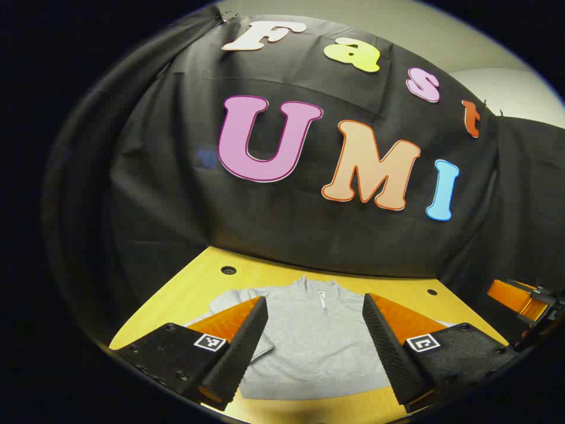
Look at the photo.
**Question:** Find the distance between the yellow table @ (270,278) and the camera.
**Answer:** 57.2 centimetres

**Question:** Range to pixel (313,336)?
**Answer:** 32.9 centimetres

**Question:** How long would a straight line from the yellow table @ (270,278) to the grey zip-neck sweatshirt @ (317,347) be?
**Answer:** 30.6 centimetres

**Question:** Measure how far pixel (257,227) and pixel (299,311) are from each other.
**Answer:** 35.3 centimetres

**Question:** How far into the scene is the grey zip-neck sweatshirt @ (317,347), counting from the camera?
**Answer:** 29.6 centimetres

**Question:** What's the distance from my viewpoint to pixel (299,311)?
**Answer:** 41.3 centimetres

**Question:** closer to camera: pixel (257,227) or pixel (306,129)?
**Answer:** pixel (306,129)

